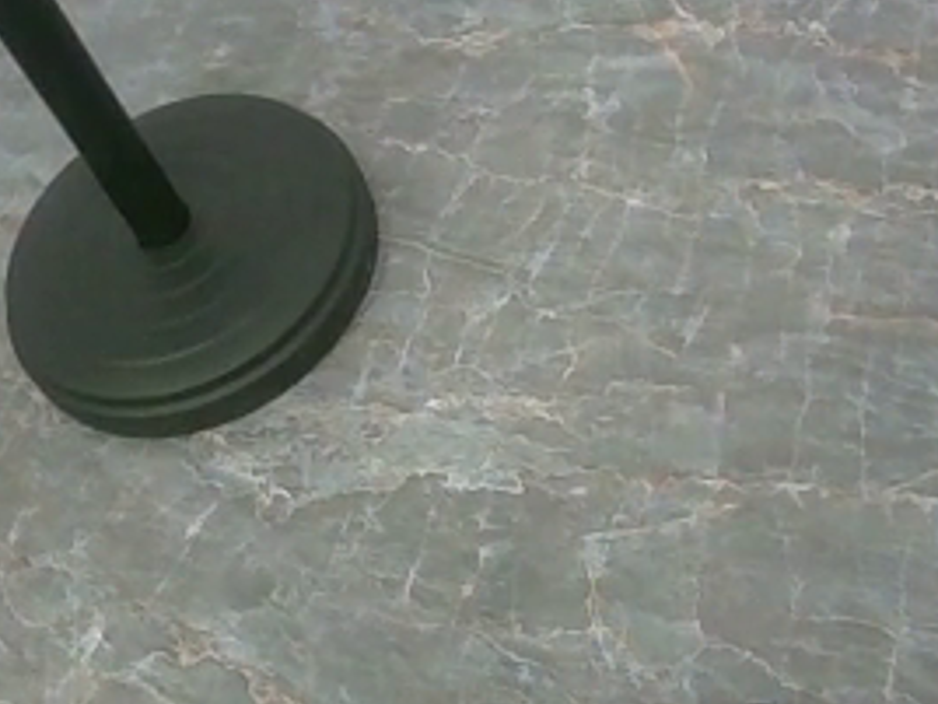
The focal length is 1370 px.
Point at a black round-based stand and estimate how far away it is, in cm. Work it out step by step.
Position in the image: (152, 341)
Opposite edges: (34, 376), (351, 159)
Size in the image = sqrt((351 - 34)^2 + (376 - 159)^2) = 384 px
Actual size: about 10.8 cm
Depth = focal length * actual size / size in the image = 1370 * 10.8 / 384 = 38.5 cm
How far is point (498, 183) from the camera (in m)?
0.382
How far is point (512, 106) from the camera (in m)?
0.393
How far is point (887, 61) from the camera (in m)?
0.361
